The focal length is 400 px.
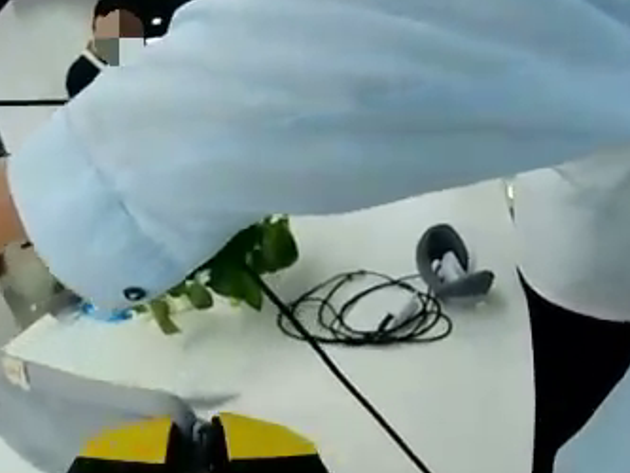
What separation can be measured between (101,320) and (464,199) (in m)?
1.010

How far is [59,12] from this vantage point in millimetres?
2548

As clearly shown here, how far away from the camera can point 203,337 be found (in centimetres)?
75.1

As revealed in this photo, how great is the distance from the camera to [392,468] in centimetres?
42.3

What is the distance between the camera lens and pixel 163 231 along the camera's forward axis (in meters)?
0.166

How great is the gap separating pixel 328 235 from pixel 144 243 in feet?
2.938

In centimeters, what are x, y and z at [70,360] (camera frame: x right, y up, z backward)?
(-52.5, -28.2, -73.8)

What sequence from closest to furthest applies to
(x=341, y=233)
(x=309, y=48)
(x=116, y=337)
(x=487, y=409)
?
(x=309, y=48), (x=487, y=409), (x=116, y=337), (x=341, y=233)

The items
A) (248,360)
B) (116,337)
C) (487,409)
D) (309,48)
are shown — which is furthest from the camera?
(116,337)

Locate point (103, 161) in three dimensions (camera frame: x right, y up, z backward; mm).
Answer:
(-90, 33, -154)

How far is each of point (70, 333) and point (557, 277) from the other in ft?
3.391

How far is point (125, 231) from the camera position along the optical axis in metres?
0.162

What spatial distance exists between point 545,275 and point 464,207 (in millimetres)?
483

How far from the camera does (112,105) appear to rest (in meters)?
0.149

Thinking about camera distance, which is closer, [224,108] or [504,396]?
[224,108]

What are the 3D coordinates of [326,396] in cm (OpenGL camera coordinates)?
(2.5, -23.2, -56.0)

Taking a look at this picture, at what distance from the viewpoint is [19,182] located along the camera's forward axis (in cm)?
15.6

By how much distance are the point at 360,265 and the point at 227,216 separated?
28.76 inches

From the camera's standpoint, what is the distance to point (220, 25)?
5.07 inches

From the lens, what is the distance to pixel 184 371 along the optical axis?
66.2 cm

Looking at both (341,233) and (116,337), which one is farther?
(341,233)

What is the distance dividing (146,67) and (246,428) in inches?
5.51
